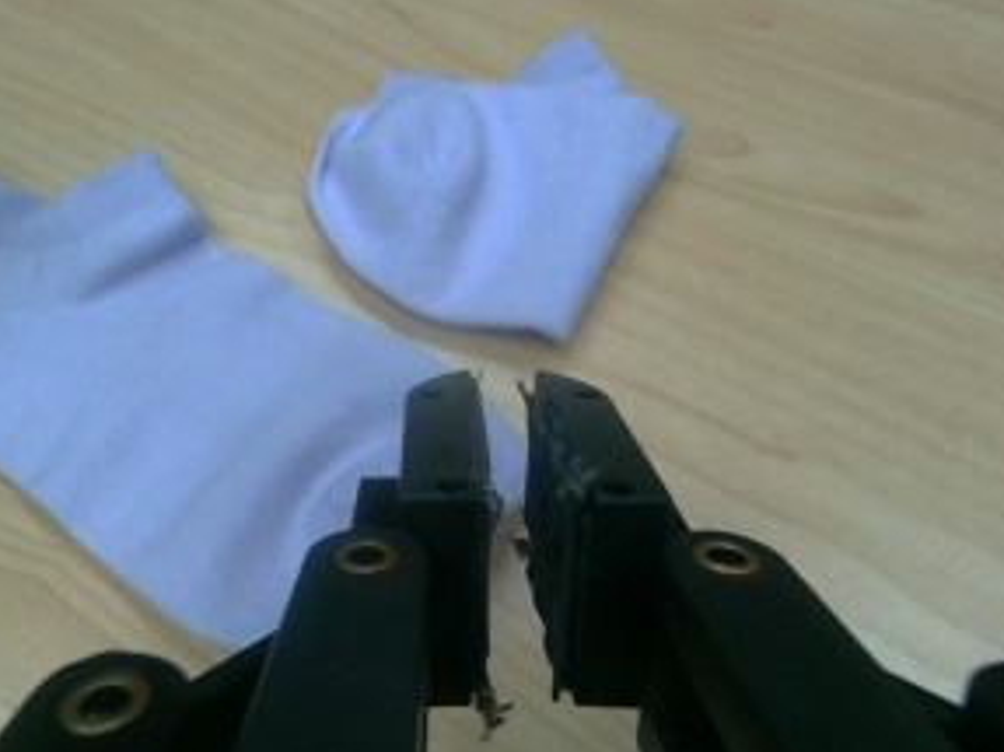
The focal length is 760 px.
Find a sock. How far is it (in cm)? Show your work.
Location: (103, 351)
Endpoints: (43, 502), (225, 250)
Size in pixels = sqrt((225 - 43)^2 + (502 - 250)^2) = 311 px
Actual size ≈ 8.0 cm
Depth = focal length * actual size / size in pixels = 760 * 8.0 / 311 = 19.5 cm
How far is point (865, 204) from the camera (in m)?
0.217
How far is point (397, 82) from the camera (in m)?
0.239
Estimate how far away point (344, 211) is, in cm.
20.4
